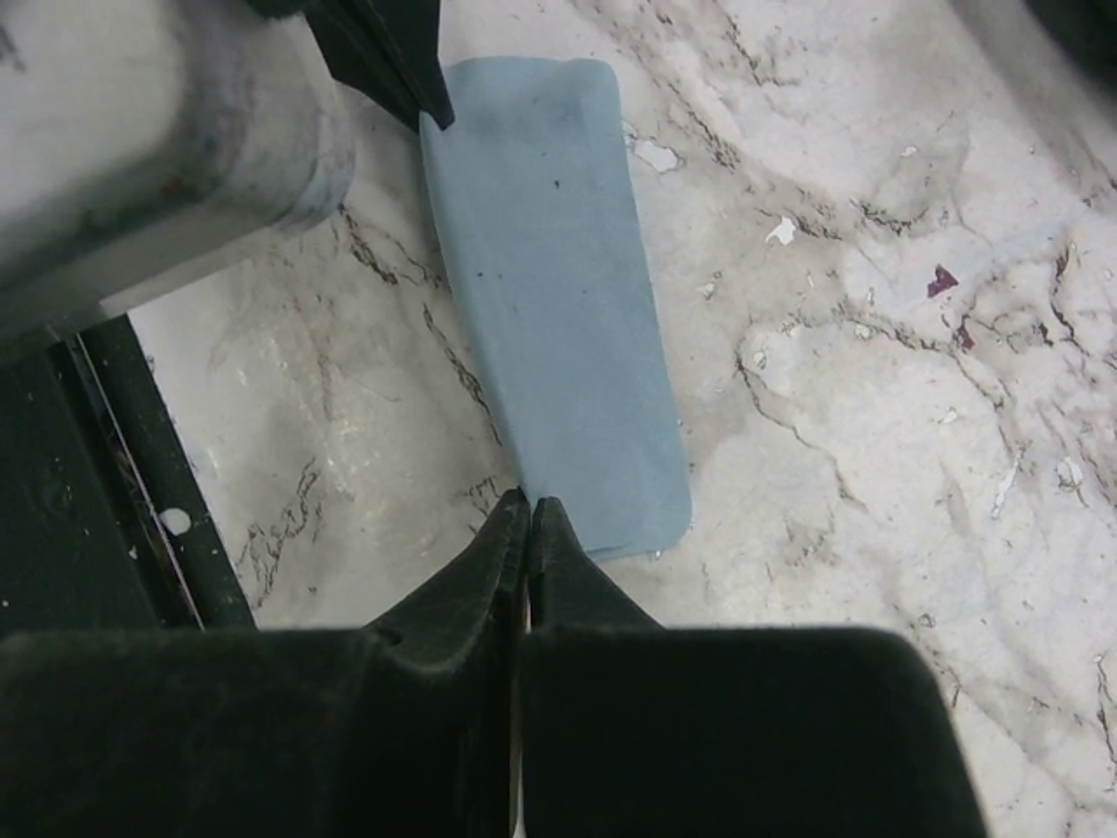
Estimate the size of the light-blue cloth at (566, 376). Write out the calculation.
Actual size ≈ 14.0 cm
Edges: (508, 59), (600, 556)
Size in pixels = √((600 − 508)² + (556 − 59)²) = 505 px
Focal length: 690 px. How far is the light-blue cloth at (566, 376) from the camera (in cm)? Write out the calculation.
Depth = focal length × actual size / size in pixels = 690 × 14.0 / 505 = 19.1 cm
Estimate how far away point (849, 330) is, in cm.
18.8
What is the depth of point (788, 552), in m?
0.182
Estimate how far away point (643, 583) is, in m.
0.181
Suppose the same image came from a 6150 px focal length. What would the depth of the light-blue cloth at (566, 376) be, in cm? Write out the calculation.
Depth = focal length × actual size / size in pixels = 6150 × 14.0 / 505 = 170.5 cm
